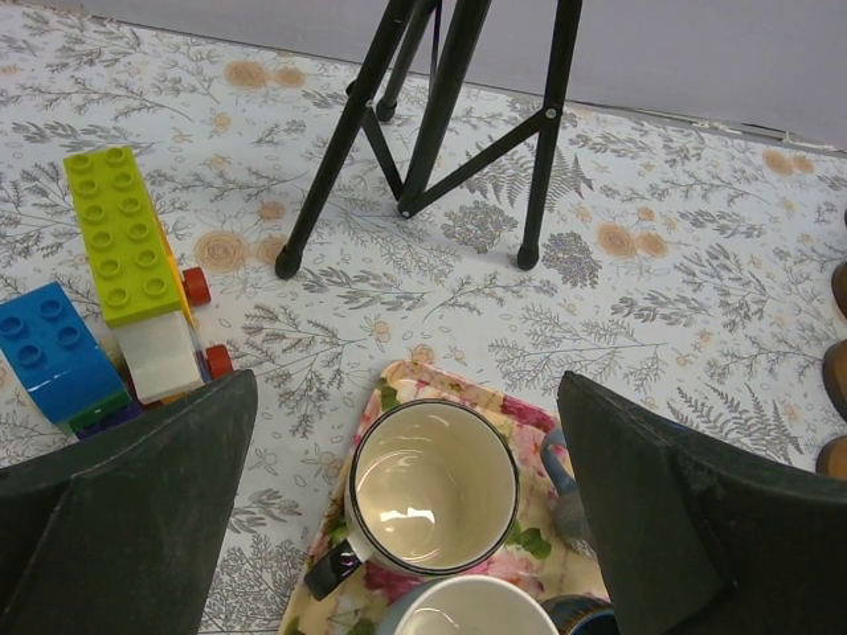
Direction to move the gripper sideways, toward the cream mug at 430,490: right.
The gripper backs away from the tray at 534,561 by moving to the left.
